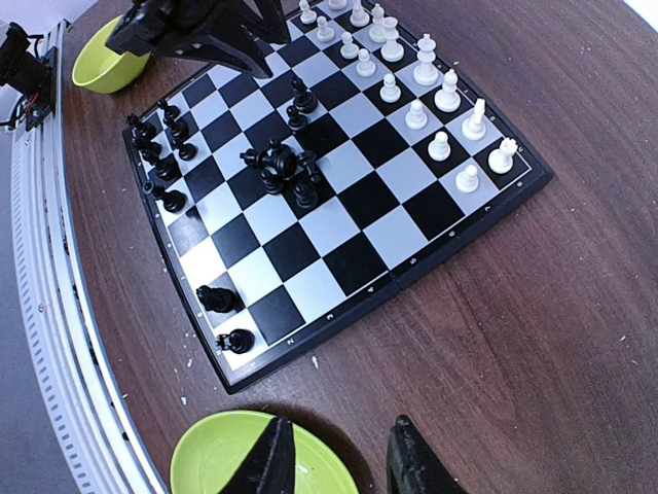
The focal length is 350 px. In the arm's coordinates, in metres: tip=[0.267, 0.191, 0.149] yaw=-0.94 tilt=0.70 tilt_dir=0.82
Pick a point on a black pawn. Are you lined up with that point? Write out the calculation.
Black pawn: at (216, 298)
Where the gripper would land if lowered straight down: (372, 379)
Error right in the image ≈ -0.101 m
Error up in the image ≈ 0.054 m
Image right, in the arm's axes = (cos(yaw), sin(yaw)) = (cos(-0.94), sin(-0.94)) = (0.590, -0.808)
Image up, in the arm's axes = (-sin(yaw), cos(yaw)) = (0.808, 0.590)
Move = error right × image right + error up × image up = -0.101 × (0.590, -0.808) + 0.054 × (0.808, 0.590) = (-0.016, 0.113) m
Target = tip + move = (0.267, 0.191) + (-0.016, 0.113) = (0.251, 0.304) m
Length of the move = √((-0.016)² + 0.113²) = 0.114 m
Lined up (within 0.02 m)? 0.114 ≥ 0.02, so no
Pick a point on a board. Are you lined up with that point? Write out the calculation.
Board: at (306, 272)
Where the gripper would land if lowered straight down: (372, 379)
Error right in the image ≈ -0.041 m
Error up in the image ≈ 0.073 m
Image right, in the arm's axes = (cos(yaw), sin(yaw)) = (cos(-0.94), sin(-0.94)) = (0.590, -0.808)
Image up, in the arm's axes = (-sin(yaw), cos(yaw)) = (0.808, 0.590)
Move = error right × image right + error up × image up = -0.041 × (0.590, -0.808) + 0.073 × (0.808, 0.590) = (0.035, 0.076) m
Target = tip + move = (0.267, 0.191) + (0.035, 0.076) = (0.302, 0.267) m
Length of the move = √(0.035² + 0.076²) = 0.084 m
Lined up (within 0.02 m)? 0.084 ≥ 0.02, so no
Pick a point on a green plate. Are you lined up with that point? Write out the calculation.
Green plate: at (209, 453)
Where the gripper would land if lowered straight down: (372, 379)
Error right in the image ≈ -0.124 m
Error up in the image ≈ -0.065 m
Image right, in the arm's axes = (cos(yaw), sin(yaw)) = (cos(-0.94), sin(-0.94)) = (0.590, -0.808)
Image up, in the arm's axes = (-sin(yaw), cos(yaw)) = (0.808, 0.590)
Move = error right × image right + error up × image up = -0.124 × (0.590, -0.808) + (-0.065) × (0.808, 0.590) = (-0.126, 0.062) m
Target = tip + move = (0.267, 0.191) + (-0.126, 0.062) = (0.141, 0.253) m
Length of the move = √((-0.126)² + 0.062²) = 0.140 m
Lined up (within 0.02 m)? 0.140 ≥ 0.02, so no
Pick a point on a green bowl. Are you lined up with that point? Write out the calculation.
Green bowl: at (108, 71)
Where the gripper would land if lowered straight down: (372, 379)
Error right in the image ≈ -0.259 m
Error up in the image ≈ 0.287 m
Image right, in the arm's axes = (cos(yaw), sin(yaw)) = (cos(-0.94), sin(-0.94)) = (0.590, -0.808)
Image up, in the arm's axes = (-sin(yaw), cos(yaw)) = (0.808, 0.590)
Move = error right × image right + error up × image up = -0.259 × (0.590, -0.808) + 0.287 × (0.808, 0.590) = (0.079, 0.379) m
Target = tip + move = (0.267, 0.191) + (0.079, 0.379) = (0.346, 0.570) m
Length of the move = √(0.079² + 0.379²) = 0.387 m
Lined up (within 0.02 m)? 0.387 ≥ 0.02, so no
